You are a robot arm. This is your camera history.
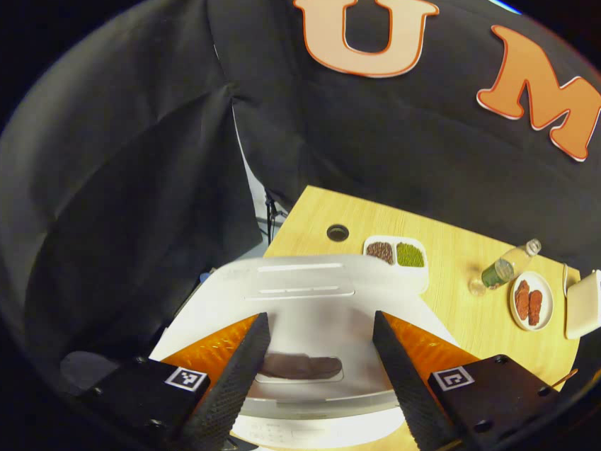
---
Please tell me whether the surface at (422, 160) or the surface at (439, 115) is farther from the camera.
My answer is the surface at (422, 160).
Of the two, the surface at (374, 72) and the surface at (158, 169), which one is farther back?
The surface at (158, 169) is more distant.
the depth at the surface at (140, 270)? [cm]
Estimated at 53.3 centimetres.
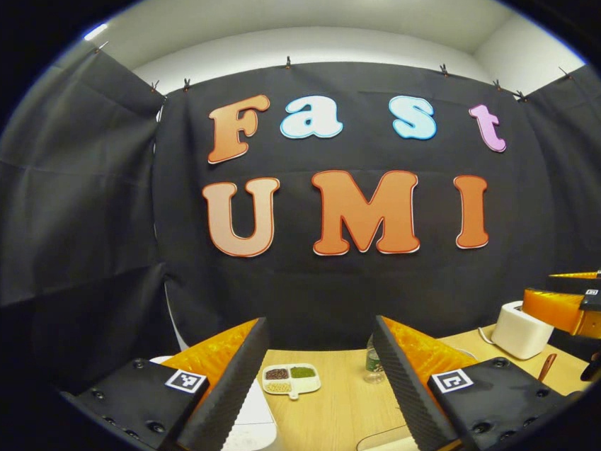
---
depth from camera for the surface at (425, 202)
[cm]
About 67.5 centimetres from the camera.
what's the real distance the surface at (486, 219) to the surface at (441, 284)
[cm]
Just about 33.8 centimetres.
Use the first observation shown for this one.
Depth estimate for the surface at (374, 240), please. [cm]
Around 54.6 centimetres.
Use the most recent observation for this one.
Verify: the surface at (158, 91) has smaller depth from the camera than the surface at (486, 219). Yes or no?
no
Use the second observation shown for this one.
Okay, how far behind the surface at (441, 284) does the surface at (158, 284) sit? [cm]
My estimate is 19.6 centimetres.
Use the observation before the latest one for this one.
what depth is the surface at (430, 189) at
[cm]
57.4 centimetres from the camera.
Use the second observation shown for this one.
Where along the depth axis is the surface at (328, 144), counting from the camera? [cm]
The surface at (328, 144) sits about 76.6 centimetres away.
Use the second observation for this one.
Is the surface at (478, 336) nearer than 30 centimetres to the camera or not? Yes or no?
no
